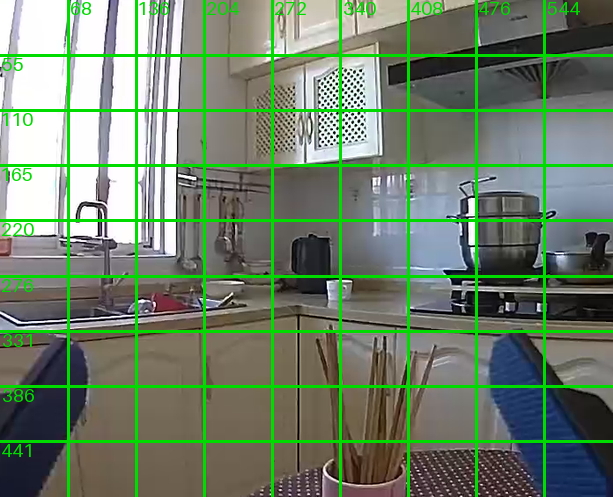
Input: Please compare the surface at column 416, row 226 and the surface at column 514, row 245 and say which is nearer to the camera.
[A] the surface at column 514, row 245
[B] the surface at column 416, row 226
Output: A
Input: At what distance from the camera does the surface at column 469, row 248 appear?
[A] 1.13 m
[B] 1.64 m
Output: B
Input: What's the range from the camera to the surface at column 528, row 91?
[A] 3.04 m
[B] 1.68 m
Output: B
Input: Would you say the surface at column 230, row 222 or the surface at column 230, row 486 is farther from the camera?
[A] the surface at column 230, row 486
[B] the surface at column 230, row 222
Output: B
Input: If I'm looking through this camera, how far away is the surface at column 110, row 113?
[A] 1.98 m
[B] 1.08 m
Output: A
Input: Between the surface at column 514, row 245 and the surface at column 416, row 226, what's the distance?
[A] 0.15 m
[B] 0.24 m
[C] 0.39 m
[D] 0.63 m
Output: D
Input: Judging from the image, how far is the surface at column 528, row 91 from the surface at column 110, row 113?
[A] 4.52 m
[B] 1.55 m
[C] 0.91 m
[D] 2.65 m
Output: B
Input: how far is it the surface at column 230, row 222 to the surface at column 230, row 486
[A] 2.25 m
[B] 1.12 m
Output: B
